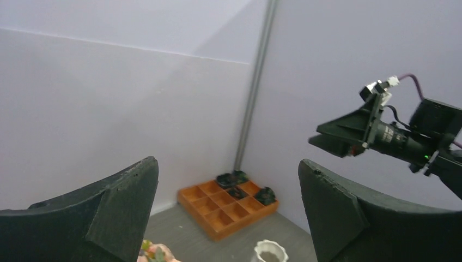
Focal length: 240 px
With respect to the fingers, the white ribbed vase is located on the right.
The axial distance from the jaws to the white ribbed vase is 2.4 inches.
